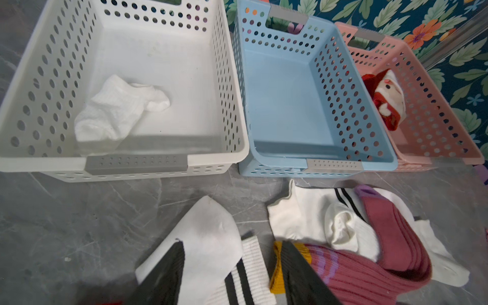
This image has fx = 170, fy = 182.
Operator: Approach-axis distance from fingertips to the white basket at [163, 45], please. [metres]
Robot: 0.298
Operator: How far up or down in the gripper frame must the TCP shift to be aligned with the white basket at [163, 45], in metres?
Robot: 0.112 up
Operator: What is the depth gap between the gripper fingertips and the white sock at [207, 232], along the approach direction only, in metres?
Robot: 0.077
